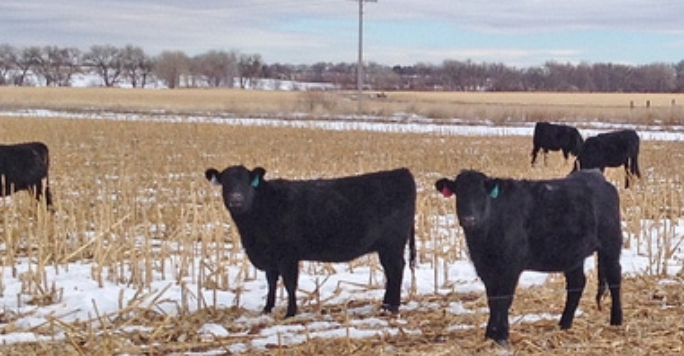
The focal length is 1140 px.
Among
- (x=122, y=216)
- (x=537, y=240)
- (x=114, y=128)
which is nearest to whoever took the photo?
(x=537, y=240)

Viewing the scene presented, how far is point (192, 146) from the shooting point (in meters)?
32.0

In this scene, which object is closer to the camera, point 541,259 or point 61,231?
point 541,259

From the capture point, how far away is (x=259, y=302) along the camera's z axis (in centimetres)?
1078

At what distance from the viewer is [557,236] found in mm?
9543

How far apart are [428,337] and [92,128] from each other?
33682 millimetres

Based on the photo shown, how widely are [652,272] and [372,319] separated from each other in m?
3.82

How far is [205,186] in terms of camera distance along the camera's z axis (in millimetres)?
20231

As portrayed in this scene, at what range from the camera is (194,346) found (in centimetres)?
889

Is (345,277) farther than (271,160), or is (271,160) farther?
(271,160)

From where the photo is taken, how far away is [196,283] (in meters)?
11.1

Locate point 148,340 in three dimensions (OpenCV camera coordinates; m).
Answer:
(-1.56, 1.31, 9.19)

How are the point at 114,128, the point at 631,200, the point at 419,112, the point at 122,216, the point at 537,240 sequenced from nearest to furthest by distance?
the point at 537,240, the point at 122,216, the point at 631,200, the point at 114,128, the point at 419,112

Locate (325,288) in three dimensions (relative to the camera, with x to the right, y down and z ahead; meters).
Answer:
(-0.16, 1.12, 11.53)

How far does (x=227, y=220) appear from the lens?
612 inches

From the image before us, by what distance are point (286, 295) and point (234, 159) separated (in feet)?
54.4

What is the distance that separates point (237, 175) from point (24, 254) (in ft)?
13.6

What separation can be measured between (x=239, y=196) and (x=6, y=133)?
3005 cm

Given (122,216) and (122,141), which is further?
(122,141)

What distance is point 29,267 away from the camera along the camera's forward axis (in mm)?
11307

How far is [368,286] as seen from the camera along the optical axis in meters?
11.3

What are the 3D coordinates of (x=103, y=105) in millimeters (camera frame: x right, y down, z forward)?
(-13715, -4144, 66540)

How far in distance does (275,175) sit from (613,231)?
13.5 meters
